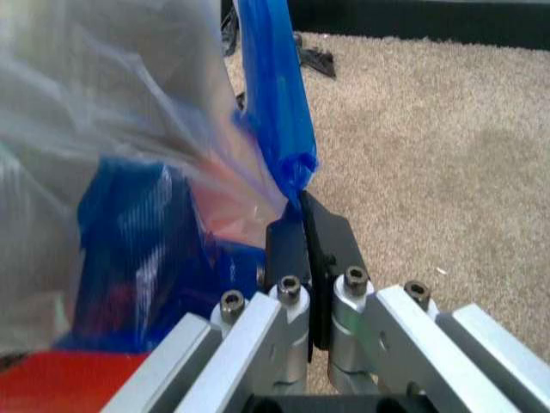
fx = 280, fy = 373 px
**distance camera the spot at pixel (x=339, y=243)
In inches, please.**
4 inches.

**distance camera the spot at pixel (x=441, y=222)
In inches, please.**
11 inches.

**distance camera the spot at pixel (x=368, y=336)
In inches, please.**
3 inches.

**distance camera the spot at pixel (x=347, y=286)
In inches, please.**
3 inches.

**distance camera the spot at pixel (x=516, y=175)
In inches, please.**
12 inches.

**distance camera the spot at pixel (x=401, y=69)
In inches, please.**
16 inches.

